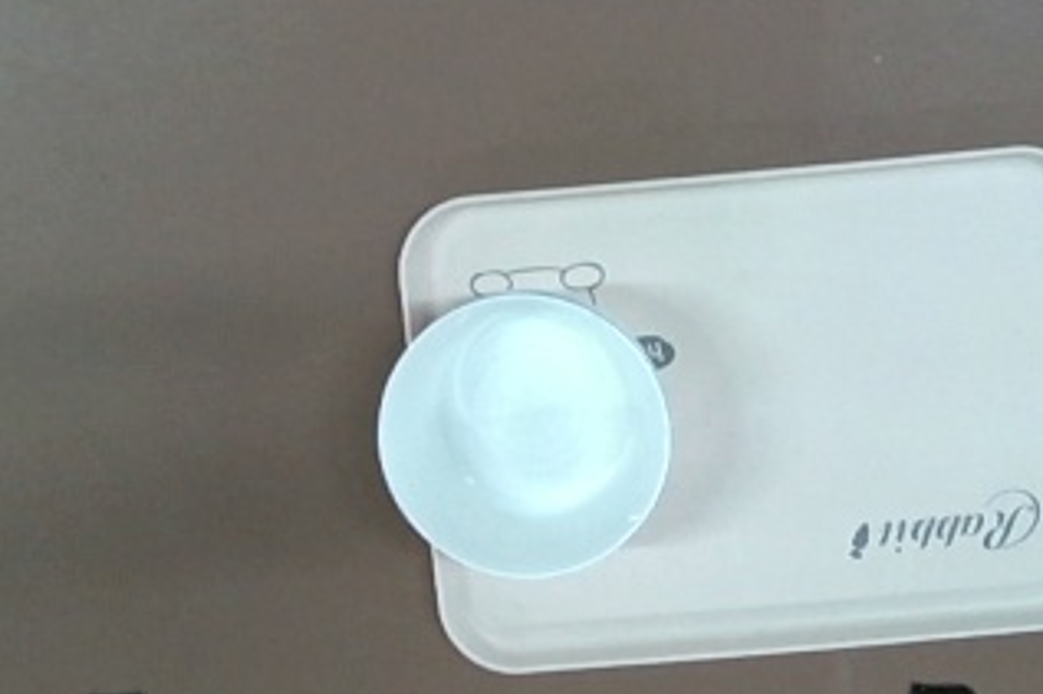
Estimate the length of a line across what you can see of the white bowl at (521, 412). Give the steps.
Physical size ≈ 11.9 cm
Edges: (380, 435), (669, 435)
Size in the image = 669 - 380 = 289 px
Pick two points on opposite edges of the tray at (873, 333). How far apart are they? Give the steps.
Physical size ≈ 21.9 cm
Edges: (742, 175), (784, 650)
Size in the image = √((784 - 742)² + (650 - 175)²) = 477 px
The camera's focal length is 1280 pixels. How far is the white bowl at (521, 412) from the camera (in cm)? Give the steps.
Depth = focal length × physical size / size in the image = 1280 × 11.9 / 289 = 52.7 cm
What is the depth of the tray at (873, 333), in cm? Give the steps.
Depth = focal length × physical size / size in the image = 1280 × 21.9 / 477 = 58.8 cm
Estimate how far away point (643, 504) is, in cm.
52.0
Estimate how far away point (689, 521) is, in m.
0.579
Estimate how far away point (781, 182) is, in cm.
56.0
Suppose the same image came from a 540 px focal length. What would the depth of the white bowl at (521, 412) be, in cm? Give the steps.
Depth = focal length × physical size / size in the image = 540 × 11.9 / 289 = 22.2 cm
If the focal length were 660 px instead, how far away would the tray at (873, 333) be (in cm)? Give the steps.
Depth = focal length × physical size / size in the image = 660 × 21.9 / 477 = 30.3 cm
